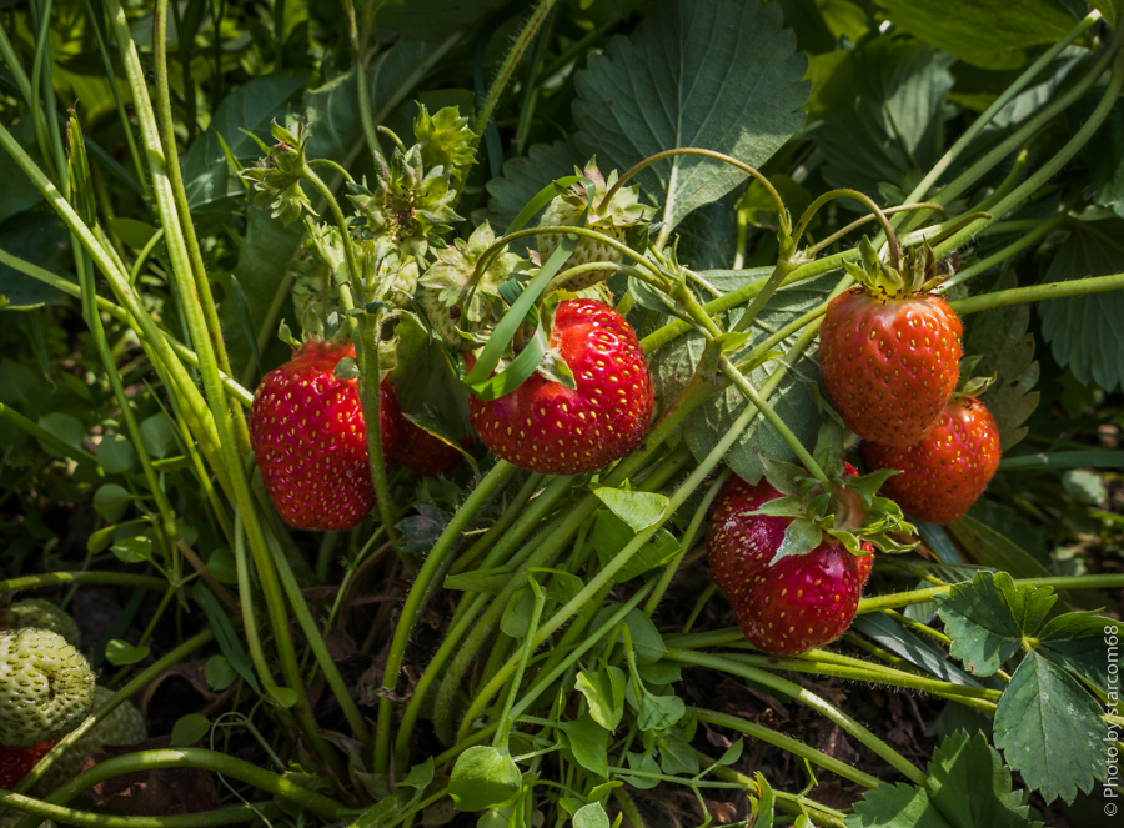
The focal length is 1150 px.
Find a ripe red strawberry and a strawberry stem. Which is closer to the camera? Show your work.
Ripe red strawberry: pixel (581, 410), depth ~ 21.9 cm
Strawberry stem: pixel (804, 699), depth ~ 24.7 cm
Comparison: 21.9 < 24.7
Closer to the camera: ripe red strawberry
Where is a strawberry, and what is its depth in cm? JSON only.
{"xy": [889, 355], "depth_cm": 22.7}
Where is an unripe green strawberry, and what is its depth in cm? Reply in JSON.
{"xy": [95, 739], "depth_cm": 26.3}
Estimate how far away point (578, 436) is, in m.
0.22
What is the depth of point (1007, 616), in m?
0.24
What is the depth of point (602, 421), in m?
0.22
